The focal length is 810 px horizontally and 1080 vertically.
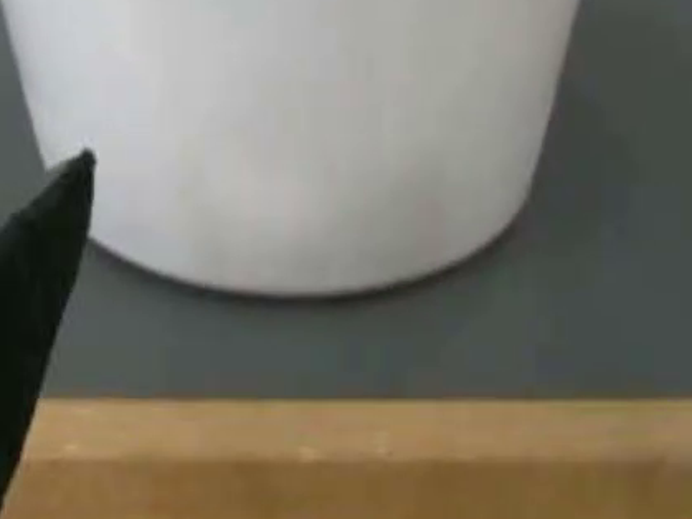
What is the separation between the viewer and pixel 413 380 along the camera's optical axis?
23.3 centimetres

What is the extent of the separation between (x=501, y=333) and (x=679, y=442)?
0.055 metres

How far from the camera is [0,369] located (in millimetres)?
101

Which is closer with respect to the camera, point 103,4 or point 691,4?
point 103,4

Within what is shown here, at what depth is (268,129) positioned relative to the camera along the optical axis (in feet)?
0.751

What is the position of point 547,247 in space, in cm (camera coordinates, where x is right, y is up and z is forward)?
(7.0, 0.4, 28.1)

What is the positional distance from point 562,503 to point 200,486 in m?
0.096

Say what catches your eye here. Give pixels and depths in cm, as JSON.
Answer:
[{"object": "bowl", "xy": [288, 33], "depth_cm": 21.4}]

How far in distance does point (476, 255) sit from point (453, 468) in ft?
0.257

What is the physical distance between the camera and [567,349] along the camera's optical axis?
0.243 metres

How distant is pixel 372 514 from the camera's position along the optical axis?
0.714ft

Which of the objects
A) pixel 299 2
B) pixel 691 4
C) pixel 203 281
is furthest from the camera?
pixel 691 4

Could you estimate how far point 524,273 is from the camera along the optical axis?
27.1cm

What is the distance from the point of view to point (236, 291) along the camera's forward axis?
0.259 meters

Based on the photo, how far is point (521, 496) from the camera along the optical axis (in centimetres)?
21.8

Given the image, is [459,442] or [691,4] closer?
[459,442]

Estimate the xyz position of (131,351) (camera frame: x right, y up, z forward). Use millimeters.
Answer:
(-63, -20, 239)
